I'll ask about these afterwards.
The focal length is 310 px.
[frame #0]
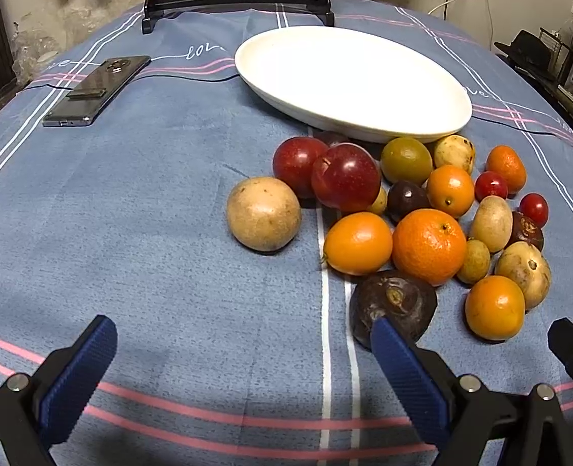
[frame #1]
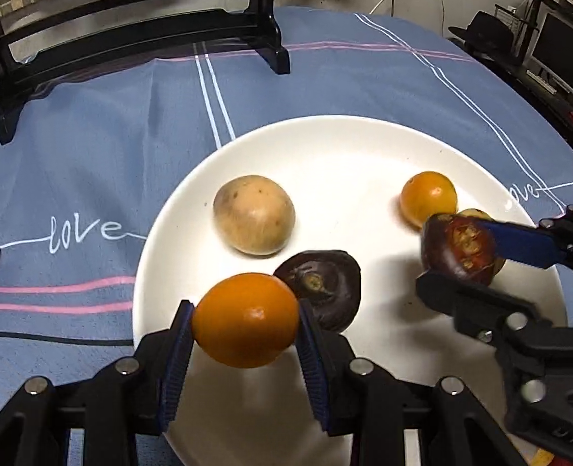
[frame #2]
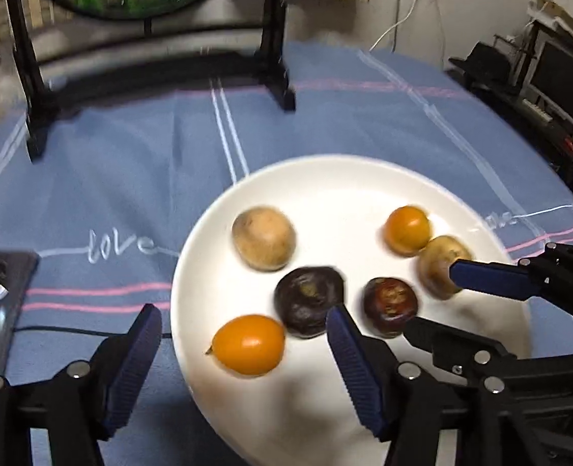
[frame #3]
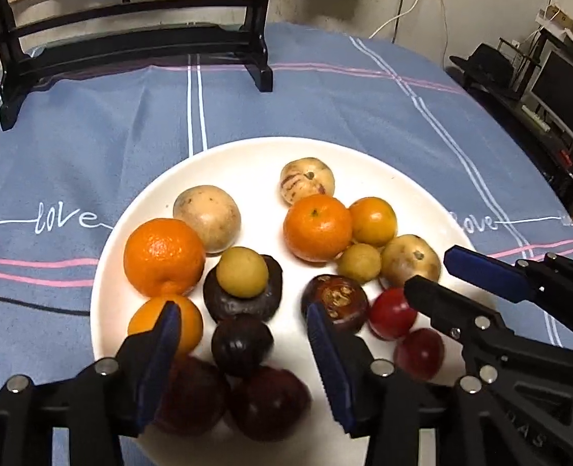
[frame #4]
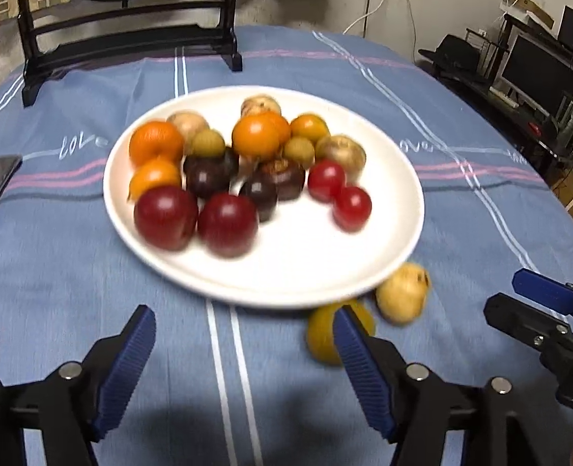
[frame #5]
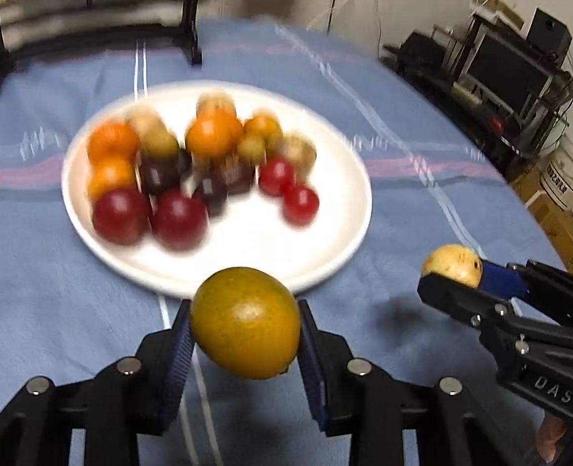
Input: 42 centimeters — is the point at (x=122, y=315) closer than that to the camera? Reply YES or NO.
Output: YES
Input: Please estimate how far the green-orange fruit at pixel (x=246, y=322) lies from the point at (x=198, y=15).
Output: 120.3 centimeters
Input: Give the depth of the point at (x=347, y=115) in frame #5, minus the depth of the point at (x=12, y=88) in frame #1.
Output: 16.6 centimeters
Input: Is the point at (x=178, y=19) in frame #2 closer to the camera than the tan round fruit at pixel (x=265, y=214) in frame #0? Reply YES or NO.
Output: NO
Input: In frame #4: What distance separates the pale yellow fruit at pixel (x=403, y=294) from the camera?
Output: 18.1 centimeters
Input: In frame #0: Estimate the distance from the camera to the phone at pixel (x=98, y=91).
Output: 27.5 centimeters
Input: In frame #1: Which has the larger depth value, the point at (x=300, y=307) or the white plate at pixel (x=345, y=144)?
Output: The white plate at pixel (x=345, y=144)
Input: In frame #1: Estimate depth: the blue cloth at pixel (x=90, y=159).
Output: 20.6 centimeters
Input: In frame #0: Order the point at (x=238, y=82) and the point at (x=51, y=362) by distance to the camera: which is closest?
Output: The point at (x=51, y=362)
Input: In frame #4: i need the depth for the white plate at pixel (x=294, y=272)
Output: 20.7 centimeters
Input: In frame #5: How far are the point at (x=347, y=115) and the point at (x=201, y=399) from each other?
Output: 37.7 centimeters
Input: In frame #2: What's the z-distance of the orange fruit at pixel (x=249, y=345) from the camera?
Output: 15.1 centimeters
